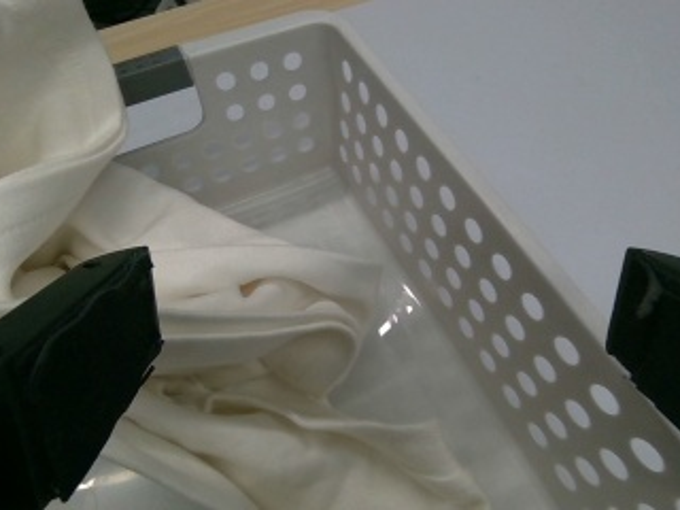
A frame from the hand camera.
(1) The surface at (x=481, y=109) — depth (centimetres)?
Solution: The depth is 27.8cm.
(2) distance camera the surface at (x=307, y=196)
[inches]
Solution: Depth: 9.7in.
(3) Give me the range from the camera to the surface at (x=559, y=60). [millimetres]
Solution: Roughly 295mm from the viewpoint.
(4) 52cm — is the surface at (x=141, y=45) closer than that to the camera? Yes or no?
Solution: Yes
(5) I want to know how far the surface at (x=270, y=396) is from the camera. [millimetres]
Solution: Somewhere near 150mm.
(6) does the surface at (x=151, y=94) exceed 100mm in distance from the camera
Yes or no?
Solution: Yes
